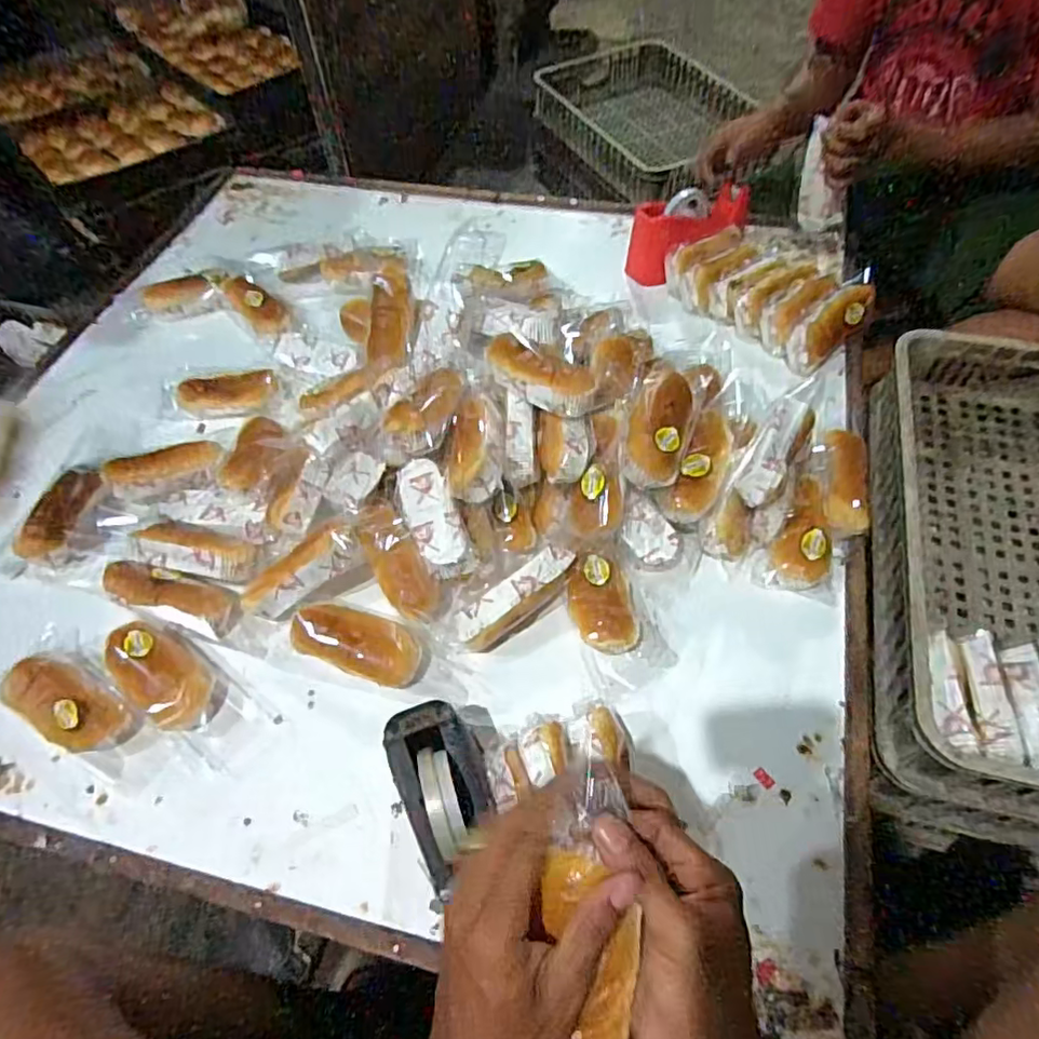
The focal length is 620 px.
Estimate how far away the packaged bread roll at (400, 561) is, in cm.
68.1
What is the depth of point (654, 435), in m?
0.676
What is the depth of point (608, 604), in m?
0.659
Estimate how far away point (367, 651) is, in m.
0.653
